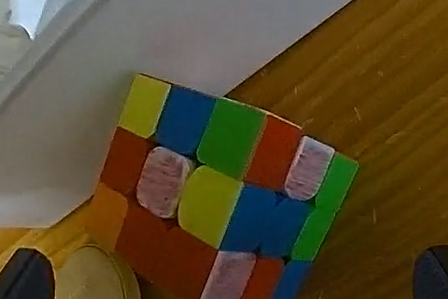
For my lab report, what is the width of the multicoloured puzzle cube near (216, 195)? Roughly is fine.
7 cm
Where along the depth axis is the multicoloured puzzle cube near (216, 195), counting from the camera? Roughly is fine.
13 cm
